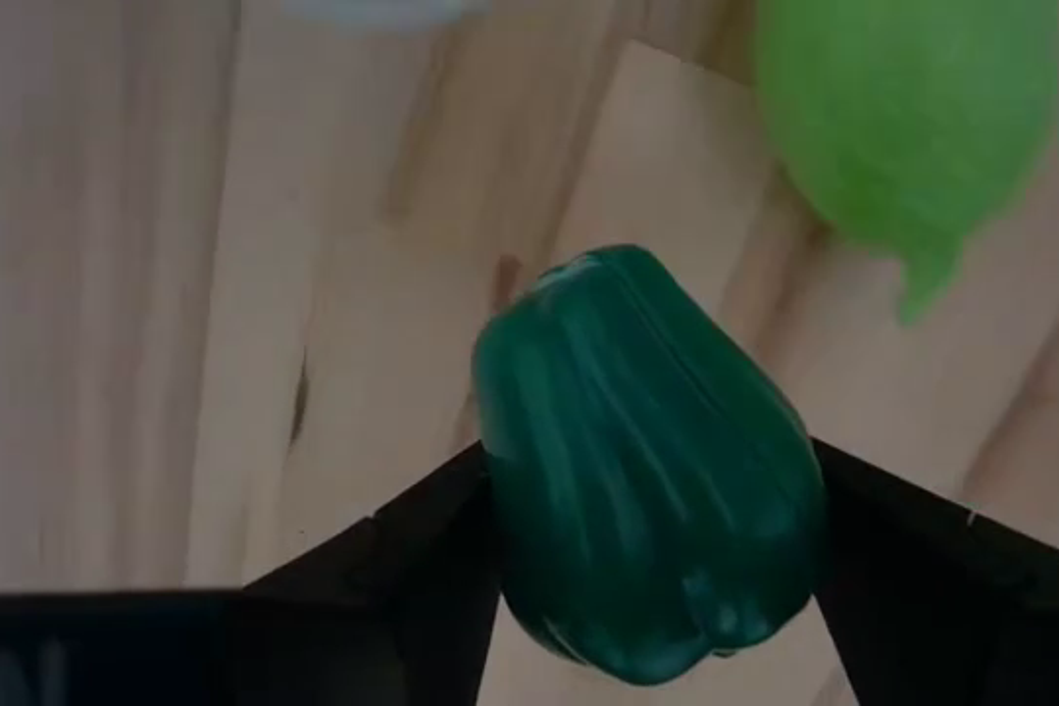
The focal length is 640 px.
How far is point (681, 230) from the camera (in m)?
0.145
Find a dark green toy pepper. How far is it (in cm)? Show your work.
Location: (646, 491)
Opposite edges: (552, 269), (714, 653)
Apparent size = √((714 - 552)² + (653 - 269)²) = 417 px
Physical size ≈ 4.9 cm
Distance from the camera = focal length × physical size / apparent size = 640 × 4.9 / 417 = 7.5 cm
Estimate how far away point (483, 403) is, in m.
0.079
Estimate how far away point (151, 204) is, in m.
0.128
